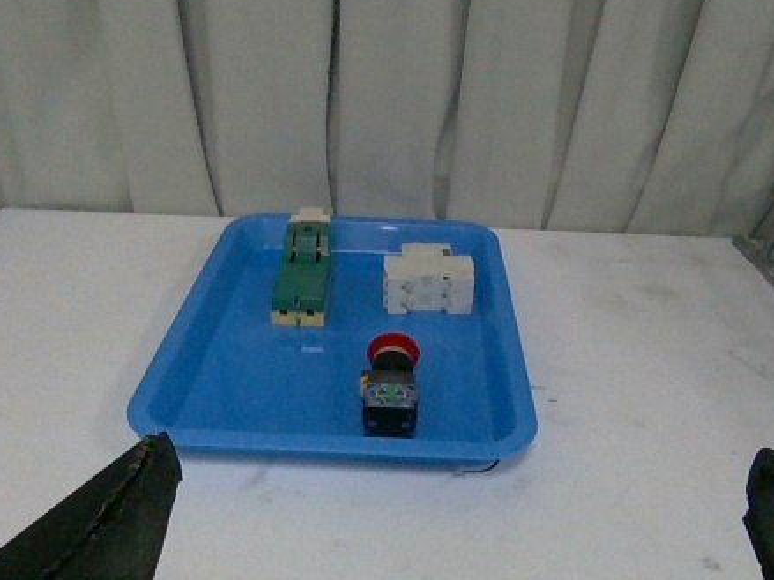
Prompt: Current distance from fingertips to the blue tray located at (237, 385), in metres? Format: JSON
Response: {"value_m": 0.439}

